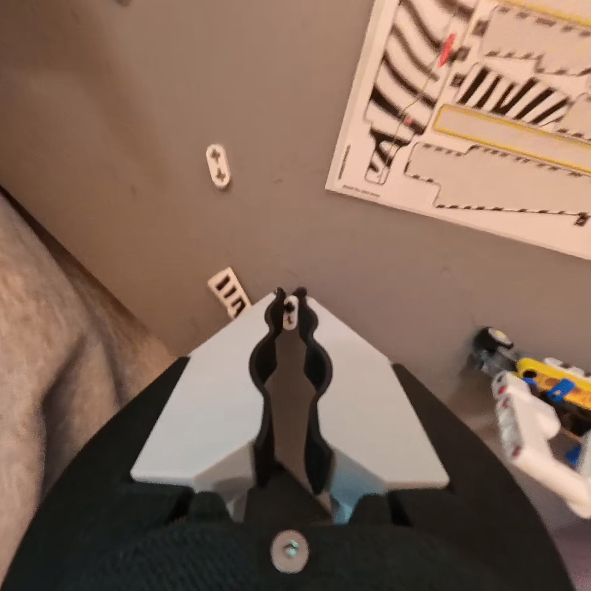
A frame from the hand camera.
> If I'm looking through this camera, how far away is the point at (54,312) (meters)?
about 0.157 meters
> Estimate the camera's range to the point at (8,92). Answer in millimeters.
about 143 millimeters
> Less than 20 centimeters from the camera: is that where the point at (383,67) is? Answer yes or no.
yes
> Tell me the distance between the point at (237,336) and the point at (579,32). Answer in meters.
about 0.146 meters
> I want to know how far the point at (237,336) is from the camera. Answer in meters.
about 0.103 meters
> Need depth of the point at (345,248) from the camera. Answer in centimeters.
about 15.5 centimeters
